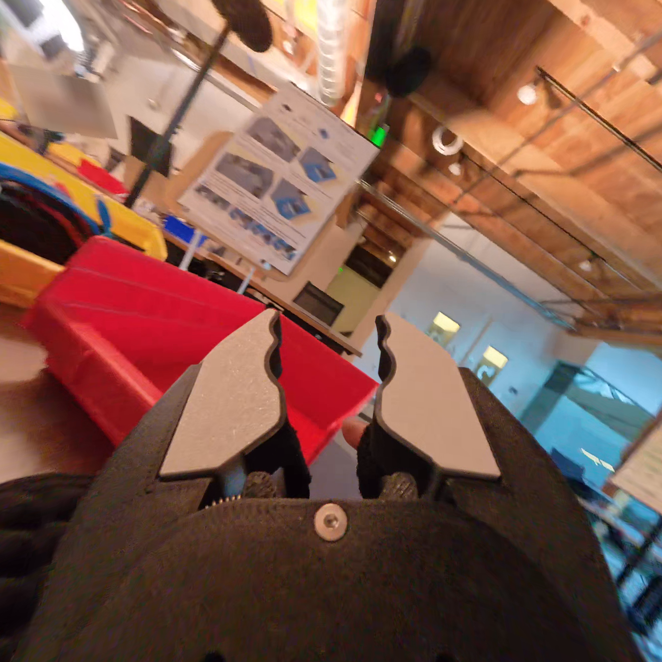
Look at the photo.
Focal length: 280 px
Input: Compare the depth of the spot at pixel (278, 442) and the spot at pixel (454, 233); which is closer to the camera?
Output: spot at pixel (278, 442)
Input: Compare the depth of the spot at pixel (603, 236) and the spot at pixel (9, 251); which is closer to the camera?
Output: spot at pixel (9, 251)
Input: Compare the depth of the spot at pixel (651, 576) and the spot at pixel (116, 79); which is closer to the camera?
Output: spot at pixel (651, 576)
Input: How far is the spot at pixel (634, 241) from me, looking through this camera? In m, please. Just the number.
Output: 2.97
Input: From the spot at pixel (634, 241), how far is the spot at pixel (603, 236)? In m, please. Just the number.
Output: 0.33
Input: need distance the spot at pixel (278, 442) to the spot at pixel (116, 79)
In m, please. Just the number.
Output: 6.77
